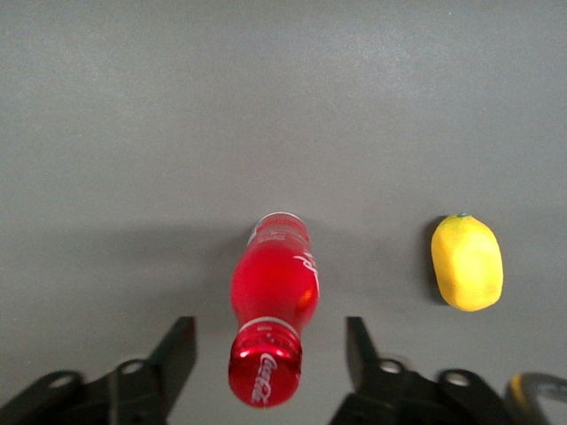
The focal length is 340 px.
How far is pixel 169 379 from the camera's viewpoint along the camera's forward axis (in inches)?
4.56

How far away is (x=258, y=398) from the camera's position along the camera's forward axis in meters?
0.119

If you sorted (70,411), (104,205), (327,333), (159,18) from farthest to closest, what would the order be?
1. (327,333)
2. (104,205)
3. (159,18)
4. (70,411)

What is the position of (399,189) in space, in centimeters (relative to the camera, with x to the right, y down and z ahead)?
(9.4, -2.0, 28.8)

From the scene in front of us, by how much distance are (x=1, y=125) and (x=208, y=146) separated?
0.170 meters

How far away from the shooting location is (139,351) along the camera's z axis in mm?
312

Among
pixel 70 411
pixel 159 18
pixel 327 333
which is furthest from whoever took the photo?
pixel 327 333

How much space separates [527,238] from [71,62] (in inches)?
16.08

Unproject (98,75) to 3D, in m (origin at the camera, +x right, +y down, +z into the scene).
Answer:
(-0.151, -0.110, 0.271)

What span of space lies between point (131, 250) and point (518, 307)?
0.350 metres

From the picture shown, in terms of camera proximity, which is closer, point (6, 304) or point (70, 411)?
point (70, 411)

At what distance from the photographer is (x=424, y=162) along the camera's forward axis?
284 mm

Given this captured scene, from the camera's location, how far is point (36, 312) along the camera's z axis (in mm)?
306

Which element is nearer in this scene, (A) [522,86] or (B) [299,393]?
(A) [522,86]

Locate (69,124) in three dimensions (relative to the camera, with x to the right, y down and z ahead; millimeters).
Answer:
(-179, -73, 277)

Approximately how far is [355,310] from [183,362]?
0.671ft

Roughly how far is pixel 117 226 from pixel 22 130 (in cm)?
10.8

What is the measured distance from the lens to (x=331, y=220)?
293 mm

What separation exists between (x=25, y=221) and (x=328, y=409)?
32.1 cm

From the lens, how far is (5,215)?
0.953 ft

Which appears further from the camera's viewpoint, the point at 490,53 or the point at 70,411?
the point at 490,53

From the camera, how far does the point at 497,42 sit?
267mm

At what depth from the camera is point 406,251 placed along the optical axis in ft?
0.975
